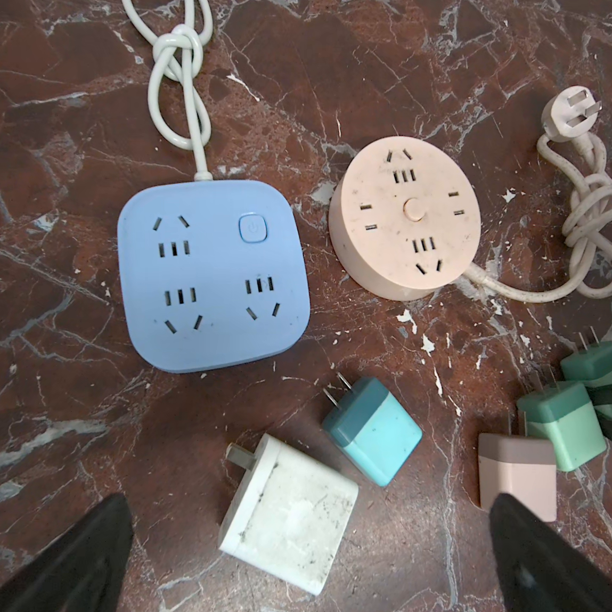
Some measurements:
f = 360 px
Scanning the photo from its right edge to its left, does the centre come after or before the blue square power strip at (214, 281)?
Answer:
Before
If only the right half of the picture were blacked out, would the blue square power strip at (214, 281) be mostly blacked out too?
Answer:
No
In a left-to-right scan of the image, is the teal plug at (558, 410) met before or after the midpoint?
Answer:
After
To crop the round power strip at (406, 221) out of this picture while leaving the teal plug in, which edge, right or left, should the crop come from?
Answer:
Left
